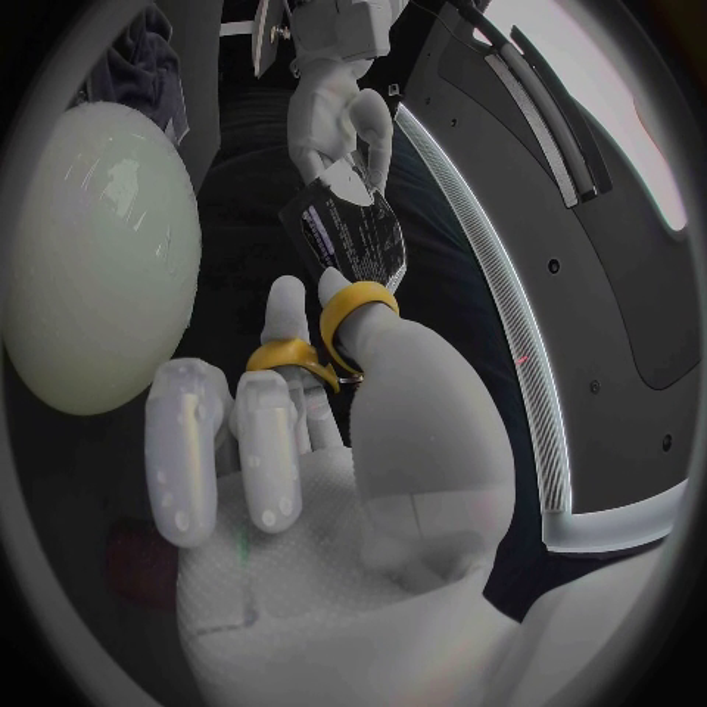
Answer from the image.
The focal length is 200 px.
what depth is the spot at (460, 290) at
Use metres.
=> It's roughly 1.087 metres from the lens.
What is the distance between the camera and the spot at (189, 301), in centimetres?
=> Around 10.7 centimetres.
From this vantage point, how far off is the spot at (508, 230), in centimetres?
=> That's 101.2 centimetres.
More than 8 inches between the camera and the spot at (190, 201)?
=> no
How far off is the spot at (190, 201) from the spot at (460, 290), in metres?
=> About 1.292 metres.
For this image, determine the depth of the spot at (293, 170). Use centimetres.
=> Depth: 92.2 centimetres.
